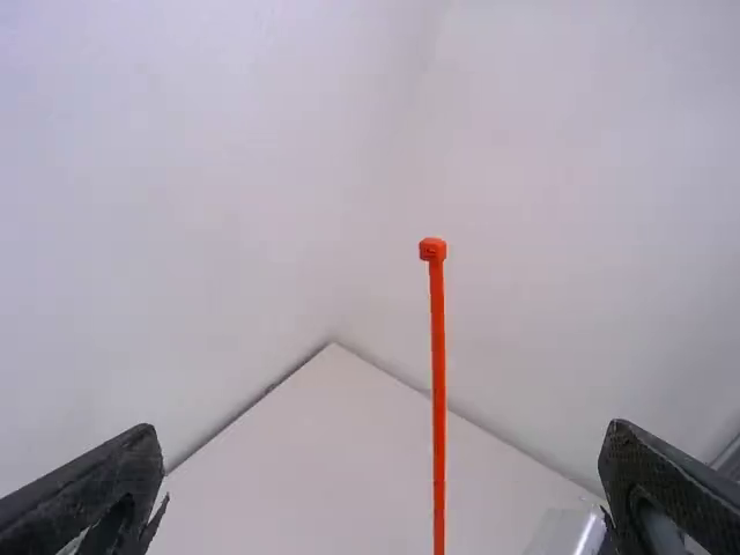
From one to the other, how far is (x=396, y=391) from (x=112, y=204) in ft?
2.43

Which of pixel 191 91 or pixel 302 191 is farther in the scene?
pixel 302 191

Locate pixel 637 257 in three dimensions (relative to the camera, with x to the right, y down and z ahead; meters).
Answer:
(0.448, -0.043, 0.779)

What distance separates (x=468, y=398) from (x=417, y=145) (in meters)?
0.55

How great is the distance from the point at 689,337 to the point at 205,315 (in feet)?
2.60

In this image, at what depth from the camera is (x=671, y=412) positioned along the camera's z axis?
32.48 inches

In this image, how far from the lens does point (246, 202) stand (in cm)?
55.9

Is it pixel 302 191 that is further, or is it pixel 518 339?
pixel 518 339

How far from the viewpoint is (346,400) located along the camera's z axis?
0.92 meters

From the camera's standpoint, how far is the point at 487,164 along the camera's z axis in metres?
0.84

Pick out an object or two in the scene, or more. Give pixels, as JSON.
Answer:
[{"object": "tie", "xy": [438, 394]}]

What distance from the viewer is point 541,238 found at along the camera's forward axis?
0.84m

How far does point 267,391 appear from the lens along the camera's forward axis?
86.4cm

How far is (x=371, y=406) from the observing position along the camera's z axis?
3.061 feet

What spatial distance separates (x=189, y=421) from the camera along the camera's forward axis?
2.142ft

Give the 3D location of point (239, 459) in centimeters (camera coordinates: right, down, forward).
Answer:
(-22.2, 28.1, 71.1)

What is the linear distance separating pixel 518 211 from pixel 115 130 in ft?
2.20

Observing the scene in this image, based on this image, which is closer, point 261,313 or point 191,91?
point 191,91
